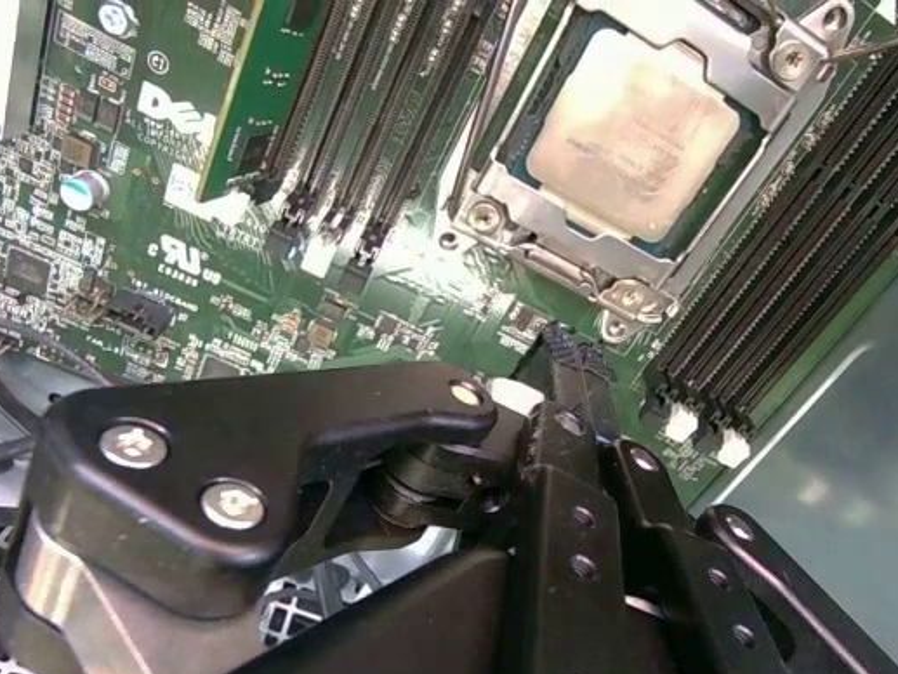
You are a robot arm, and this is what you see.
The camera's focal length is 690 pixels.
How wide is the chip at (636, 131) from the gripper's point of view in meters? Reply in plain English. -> The chip at (636, 131) has a width of 0.043 m.
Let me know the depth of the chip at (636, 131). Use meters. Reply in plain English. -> In camera coordinates, the chip at (636, 131) has a depth of 0.169 m.
